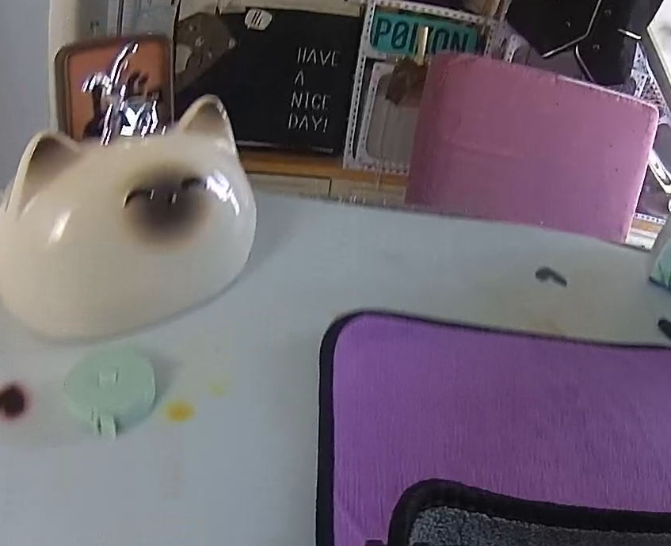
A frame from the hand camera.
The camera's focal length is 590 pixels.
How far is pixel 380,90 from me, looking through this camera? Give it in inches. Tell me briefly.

In this image, the depth of pixel 380,90 is roughly 70.8 inches.

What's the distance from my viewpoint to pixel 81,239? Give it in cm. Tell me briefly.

In camera coordinates, pixel 81,239 has a depth of 29.7 centimetres.

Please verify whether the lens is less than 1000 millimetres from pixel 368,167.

nope

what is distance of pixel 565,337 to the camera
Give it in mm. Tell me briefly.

In this image, the depth of pixel 565,337 is roughly 377 millimetres.

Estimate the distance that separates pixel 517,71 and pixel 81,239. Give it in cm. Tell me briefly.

The Euclidean distance from pixel 517,71 to pixel 81,239 measures 151.7 centimetres.

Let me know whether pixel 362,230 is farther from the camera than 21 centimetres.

yep

